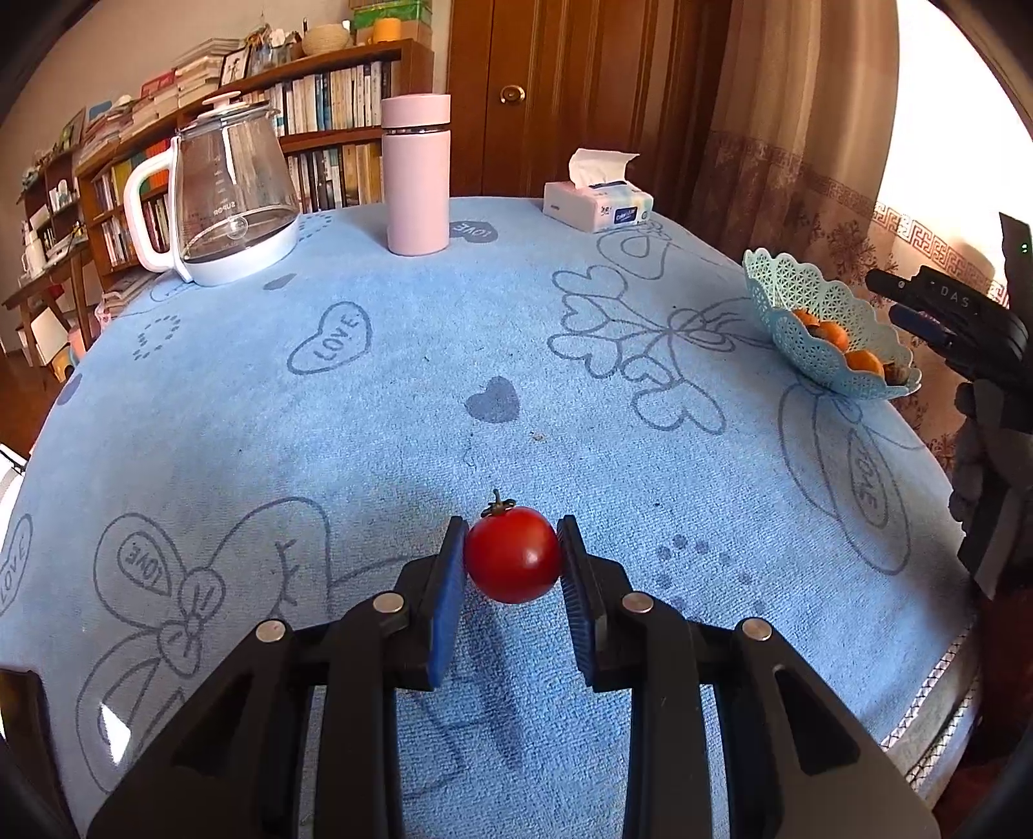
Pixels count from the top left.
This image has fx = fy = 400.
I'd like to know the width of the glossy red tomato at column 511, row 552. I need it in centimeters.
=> 2.9
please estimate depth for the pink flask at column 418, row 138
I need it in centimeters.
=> 27.0
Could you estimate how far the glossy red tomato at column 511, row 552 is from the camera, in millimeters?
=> 104
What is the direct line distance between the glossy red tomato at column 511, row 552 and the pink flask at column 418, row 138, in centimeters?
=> 33.7
